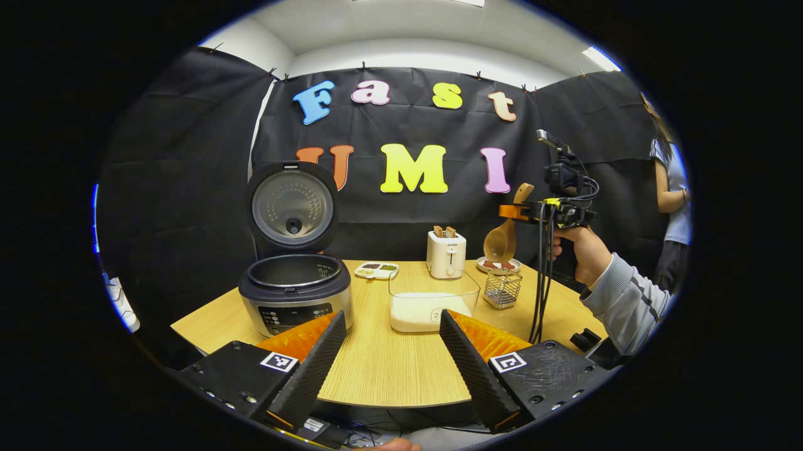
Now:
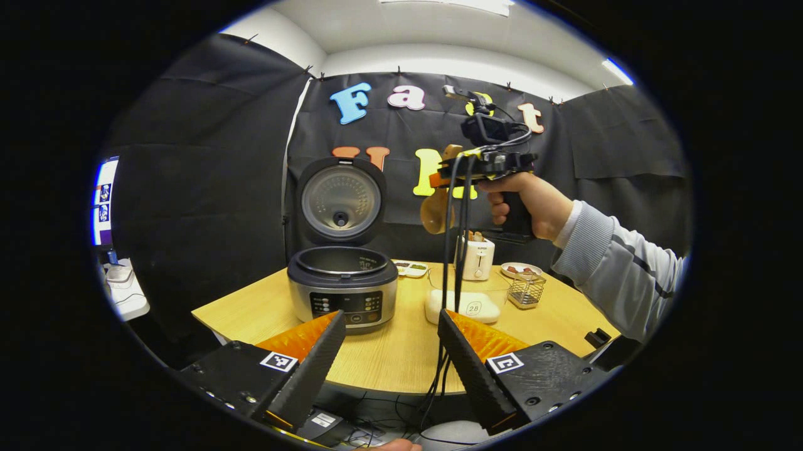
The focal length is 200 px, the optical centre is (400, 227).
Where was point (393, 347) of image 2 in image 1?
[356, 358]
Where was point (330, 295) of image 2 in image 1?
[278, 309]
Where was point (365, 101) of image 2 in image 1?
[328, 100]
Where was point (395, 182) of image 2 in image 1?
[360, 181]
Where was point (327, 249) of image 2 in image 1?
[280, 259]
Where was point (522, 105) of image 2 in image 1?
[492, 94]
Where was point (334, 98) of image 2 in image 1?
[297, 98]
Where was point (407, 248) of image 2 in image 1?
[378, 248]
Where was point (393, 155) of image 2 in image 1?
[358, 153]
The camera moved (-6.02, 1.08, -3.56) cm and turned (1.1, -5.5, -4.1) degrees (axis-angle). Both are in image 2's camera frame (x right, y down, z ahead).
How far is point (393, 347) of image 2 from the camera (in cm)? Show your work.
Same point in image 1: (356, 358)
Lens distortion: too large to triangulate
Depth by eye ≈ 30.8 cm
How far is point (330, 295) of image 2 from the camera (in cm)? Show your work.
Same point in image 1: (278, 309)
Lens distortion: too large to triangulate
Depth by eye ≈ 29.1 cm
